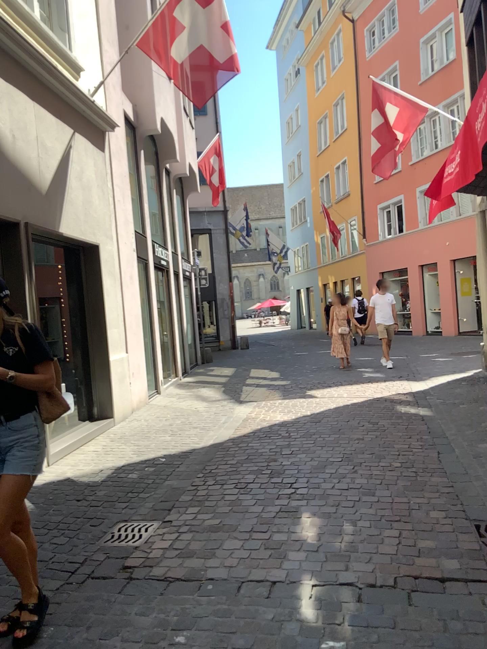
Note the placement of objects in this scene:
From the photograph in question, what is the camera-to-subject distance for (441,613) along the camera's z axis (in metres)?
2.37

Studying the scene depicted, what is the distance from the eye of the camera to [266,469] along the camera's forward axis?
4.59 m

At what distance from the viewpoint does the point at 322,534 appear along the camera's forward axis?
128 inches

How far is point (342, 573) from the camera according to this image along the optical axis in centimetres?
276

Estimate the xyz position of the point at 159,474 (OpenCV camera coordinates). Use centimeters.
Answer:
(-74, 133, 472)

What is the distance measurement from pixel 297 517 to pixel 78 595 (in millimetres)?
1417

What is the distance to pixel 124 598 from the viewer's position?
271 centimetres

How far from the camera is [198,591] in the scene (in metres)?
2.71

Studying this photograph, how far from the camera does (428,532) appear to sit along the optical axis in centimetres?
324

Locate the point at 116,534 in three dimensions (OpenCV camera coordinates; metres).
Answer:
(-0.83, 1.38, 3.49)

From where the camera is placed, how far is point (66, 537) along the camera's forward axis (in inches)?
138

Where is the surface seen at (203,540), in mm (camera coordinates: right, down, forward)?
(-255, 1336, 3307)

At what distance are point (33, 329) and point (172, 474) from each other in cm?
252

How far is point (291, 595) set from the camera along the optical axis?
102 inches
